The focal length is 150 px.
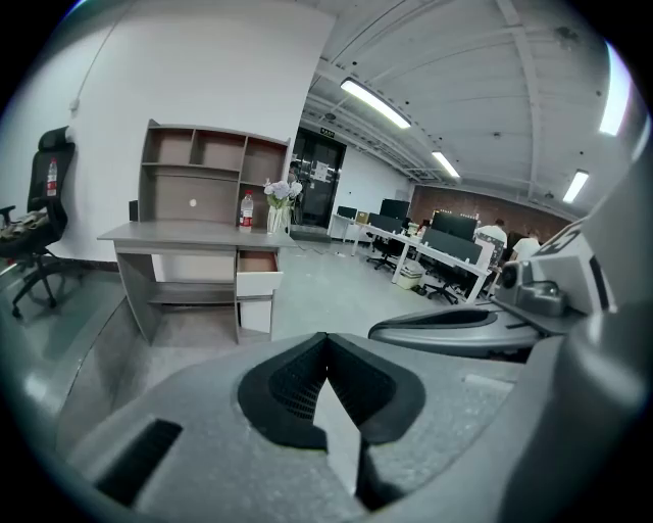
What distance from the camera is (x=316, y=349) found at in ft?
0.30

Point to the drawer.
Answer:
[257,269]

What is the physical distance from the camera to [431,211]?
4.78 meters

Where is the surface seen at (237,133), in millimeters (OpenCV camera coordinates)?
(-508, -705, 649)

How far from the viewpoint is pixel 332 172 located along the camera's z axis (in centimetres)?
386.6

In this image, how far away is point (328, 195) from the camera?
13.366ft

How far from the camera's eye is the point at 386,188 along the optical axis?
477.7 cm

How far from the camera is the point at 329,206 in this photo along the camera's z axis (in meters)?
4.20

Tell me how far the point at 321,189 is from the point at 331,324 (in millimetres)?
3594

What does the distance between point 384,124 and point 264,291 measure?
3.75 meters

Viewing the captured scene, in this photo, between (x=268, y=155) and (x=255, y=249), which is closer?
(x=255, y=249)

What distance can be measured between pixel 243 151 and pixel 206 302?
0.92 metres

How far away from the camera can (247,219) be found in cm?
75.5

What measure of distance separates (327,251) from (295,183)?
106.84 inches

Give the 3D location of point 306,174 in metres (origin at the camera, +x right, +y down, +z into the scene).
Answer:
(-0.531, -2.142, 3.603)

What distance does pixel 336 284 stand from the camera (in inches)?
79.96

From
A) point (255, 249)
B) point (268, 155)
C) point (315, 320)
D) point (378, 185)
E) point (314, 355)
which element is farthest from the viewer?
point (378, 185)

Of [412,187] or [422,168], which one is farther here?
[412,187]
